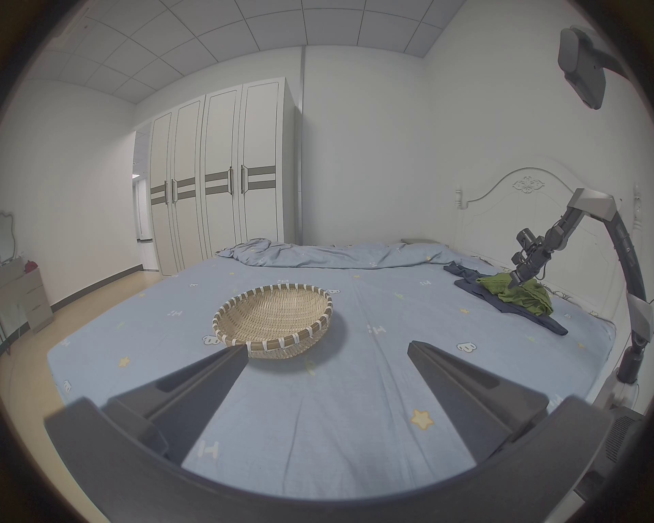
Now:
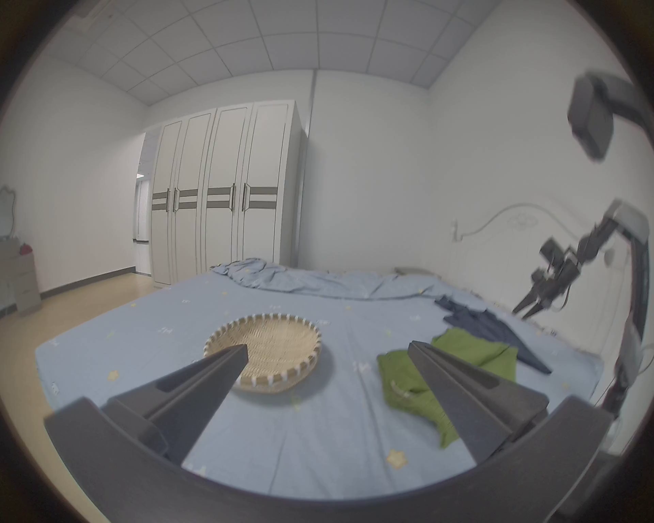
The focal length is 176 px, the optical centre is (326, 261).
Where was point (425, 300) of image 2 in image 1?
[434, 267]
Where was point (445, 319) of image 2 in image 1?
[455, 283]
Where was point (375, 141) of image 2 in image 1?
[371, 112]
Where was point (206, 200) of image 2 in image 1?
[204, 187]
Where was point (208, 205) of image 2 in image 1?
[207, 192]
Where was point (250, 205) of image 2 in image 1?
[250, 187]
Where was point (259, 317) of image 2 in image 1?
[267, 288]
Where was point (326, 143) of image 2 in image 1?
[321, 118]
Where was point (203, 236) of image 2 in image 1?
[205, 223]
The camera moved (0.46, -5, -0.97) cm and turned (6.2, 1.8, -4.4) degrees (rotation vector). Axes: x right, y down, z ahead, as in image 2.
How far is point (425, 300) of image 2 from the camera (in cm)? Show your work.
Same point in image 1: (434, 267)
Lens distortion: too large to triangulate
Estimated depth ≈ 93.4 cm
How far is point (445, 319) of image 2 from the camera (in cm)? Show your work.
Same point in image 1: (455, 283)
Lens distortion: too large to triangulate
Estimated depth ≈ 69.5 cm
